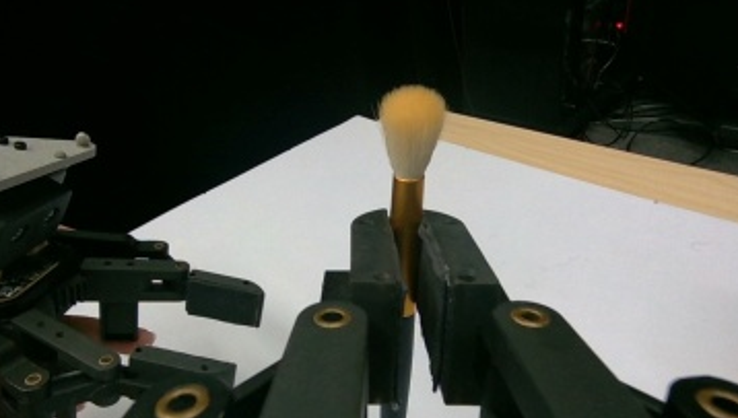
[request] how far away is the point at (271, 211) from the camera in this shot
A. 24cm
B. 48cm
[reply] B
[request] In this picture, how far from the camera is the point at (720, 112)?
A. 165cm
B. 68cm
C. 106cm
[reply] A
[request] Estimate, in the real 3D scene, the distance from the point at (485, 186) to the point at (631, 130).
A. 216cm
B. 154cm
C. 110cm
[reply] B
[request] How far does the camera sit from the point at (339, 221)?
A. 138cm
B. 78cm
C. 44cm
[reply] C
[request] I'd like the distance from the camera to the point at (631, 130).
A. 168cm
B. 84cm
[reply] A
